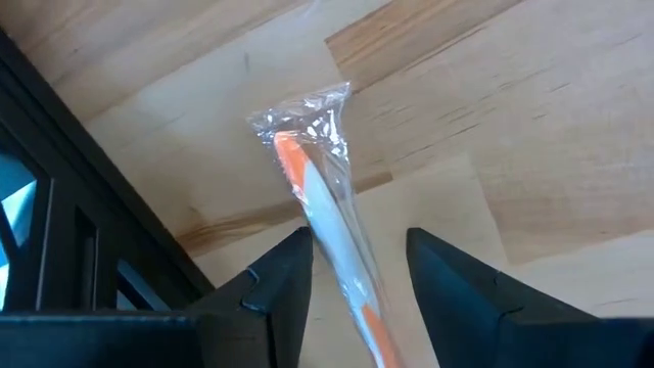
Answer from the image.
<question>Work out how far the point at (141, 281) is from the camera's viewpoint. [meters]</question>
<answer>0.112 m.</answer>
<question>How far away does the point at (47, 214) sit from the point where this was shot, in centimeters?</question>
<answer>9.3 cm.</answer>
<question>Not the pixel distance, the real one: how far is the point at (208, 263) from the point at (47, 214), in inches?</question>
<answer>2.2 in.</answer>
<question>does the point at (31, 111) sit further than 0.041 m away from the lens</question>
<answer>Yes.</answer>
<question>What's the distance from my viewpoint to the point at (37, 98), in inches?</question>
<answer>3.8 in.</answer>
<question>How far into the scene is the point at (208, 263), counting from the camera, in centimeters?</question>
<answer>13.5 cm.</answer>
